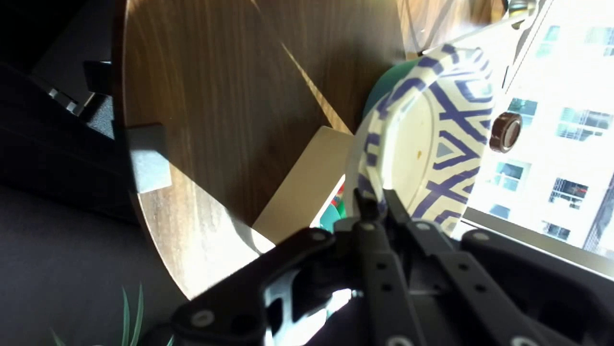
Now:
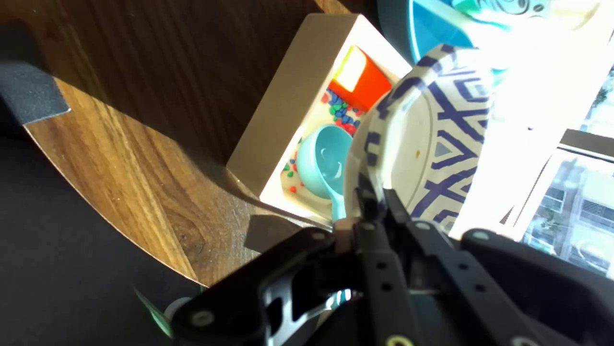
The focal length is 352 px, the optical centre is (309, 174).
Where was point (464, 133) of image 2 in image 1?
moved
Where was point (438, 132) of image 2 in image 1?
moved
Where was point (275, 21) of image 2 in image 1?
[301, 129]
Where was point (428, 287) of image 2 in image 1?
on the gripper
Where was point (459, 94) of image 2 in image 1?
moved
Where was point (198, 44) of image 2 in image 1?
[255, 143]
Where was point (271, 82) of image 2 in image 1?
[292, 169]
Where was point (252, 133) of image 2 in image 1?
[277, 205]
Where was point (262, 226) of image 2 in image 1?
hidden
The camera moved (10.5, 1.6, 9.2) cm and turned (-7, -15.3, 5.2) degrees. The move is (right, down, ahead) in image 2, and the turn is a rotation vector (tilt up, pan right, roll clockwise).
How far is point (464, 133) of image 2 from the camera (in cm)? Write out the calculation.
Same point in image 1: it moved, so can't triangulate
Estimated depth ≈ 21.6 cm
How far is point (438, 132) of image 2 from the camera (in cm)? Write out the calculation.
Same point in image 1: it moved, so can't triangulate
Estimated depth ≈ 21.6 cm
